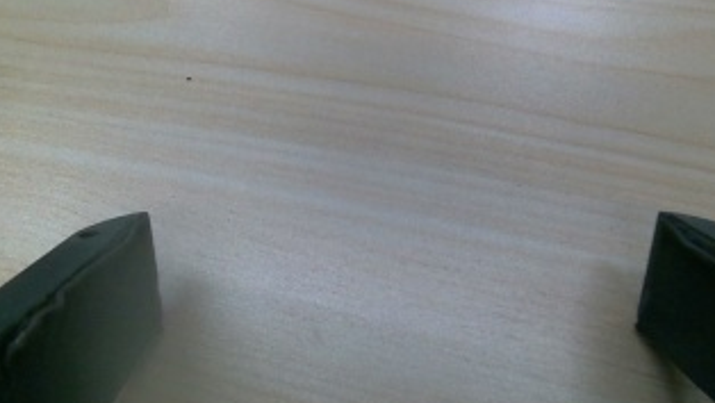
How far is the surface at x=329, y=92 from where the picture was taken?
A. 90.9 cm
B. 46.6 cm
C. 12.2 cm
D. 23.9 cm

C

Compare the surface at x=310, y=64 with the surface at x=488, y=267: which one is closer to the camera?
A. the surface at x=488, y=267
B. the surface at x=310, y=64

A

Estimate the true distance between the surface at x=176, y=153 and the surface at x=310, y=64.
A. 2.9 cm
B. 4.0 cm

B

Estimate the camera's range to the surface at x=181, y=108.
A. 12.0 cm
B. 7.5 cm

A

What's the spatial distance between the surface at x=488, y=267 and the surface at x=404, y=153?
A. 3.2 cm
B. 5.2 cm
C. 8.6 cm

A

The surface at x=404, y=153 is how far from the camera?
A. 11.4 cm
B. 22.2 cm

A

